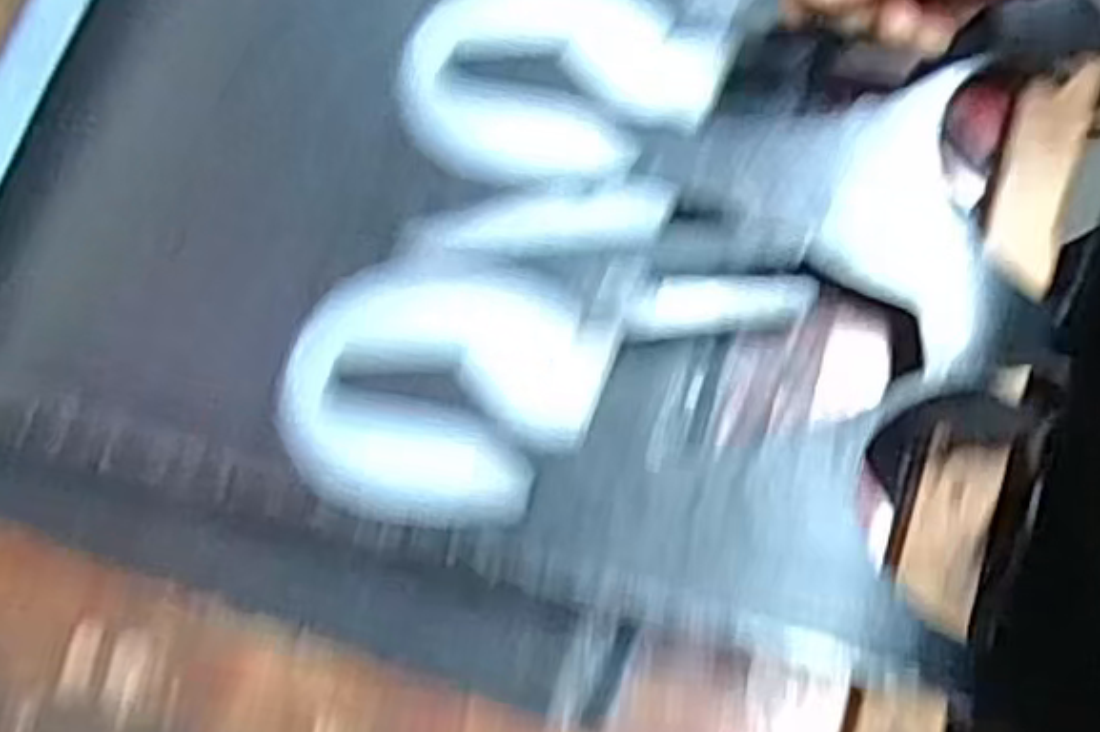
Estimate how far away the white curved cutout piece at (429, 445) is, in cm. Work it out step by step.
Endpoints: (278, 385), (605, 385)
Physical span ≈ 12.8 cm
Apparent span = 605 − 278 = 327 px
Focal length ≈ 1280 px
Depth = focal length × physical span / apparent span = 1280 × 12.8 / 327 = 50.1 cm
